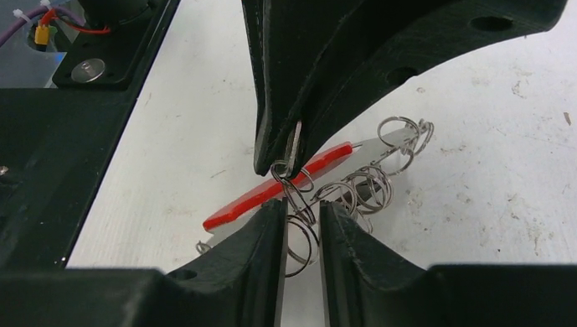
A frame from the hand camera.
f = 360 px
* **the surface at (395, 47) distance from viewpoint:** 3.4 in
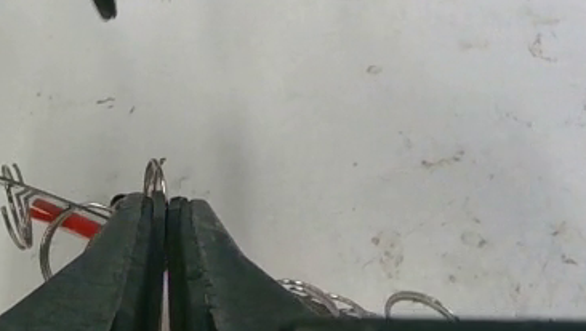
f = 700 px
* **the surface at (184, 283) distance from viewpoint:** 3.8 in
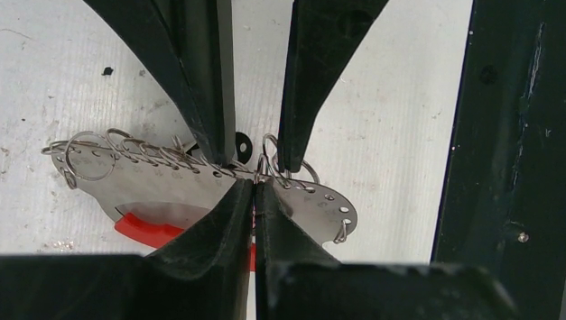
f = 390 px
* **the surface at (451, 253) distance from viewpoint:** 12.0 in
